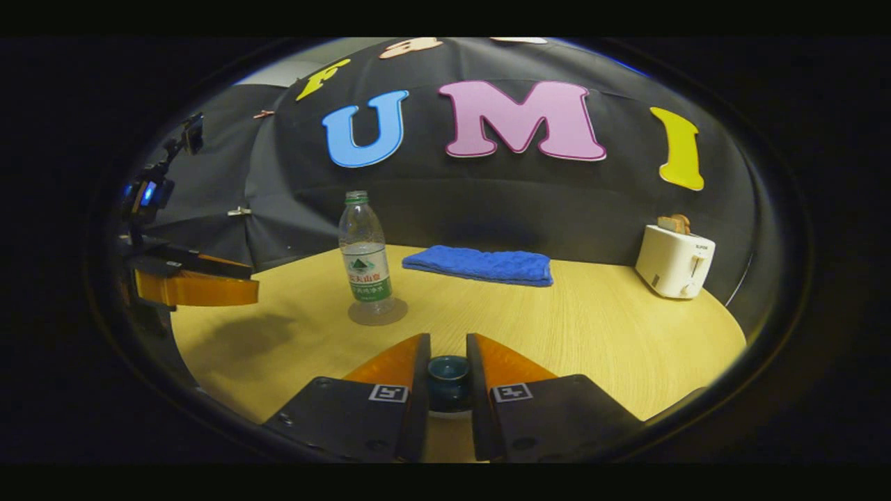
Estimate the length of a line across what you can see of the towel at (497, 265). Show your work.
Real span ≈ 34.6 cm
Edge pixels: (406, 257), (549, 270)
Span in pixels = √((549 - 406)² + (270 - 257)²) = 144 px
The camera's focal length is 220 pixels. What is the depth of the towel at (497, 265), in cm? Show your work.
Distance from the camera = focal length × real span / span in pixels = 220 × 34.6 / 144 = 52.9 cm
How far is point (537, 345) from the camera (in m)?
0.254
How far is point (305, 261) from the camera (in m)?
0.571
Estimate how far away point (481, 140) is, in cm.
46.6
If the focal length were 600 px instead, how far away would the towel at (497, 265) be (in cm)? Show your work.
Distance from the camera = focal length × real span / span in pixels = 600 × 34.6 / 144 = 144.2 cm
